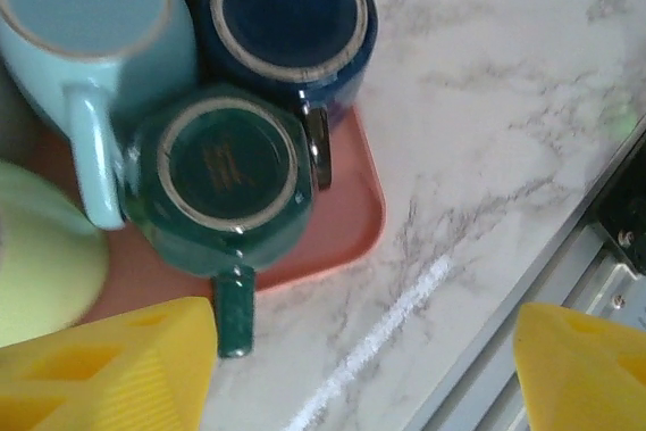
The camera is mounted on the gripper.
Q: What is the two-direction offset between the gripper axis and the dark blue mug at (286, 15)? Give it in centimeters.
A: The gripper should go 3.8 cm to the left and 4.0 cm up.
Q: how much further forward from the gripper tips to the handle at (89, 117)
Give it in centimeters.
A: Approximately 9.0 cm.
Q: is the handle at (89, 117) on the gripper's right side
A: No
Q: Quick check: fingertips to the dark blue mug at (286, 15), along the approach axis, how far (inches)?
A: 5.6 in more.
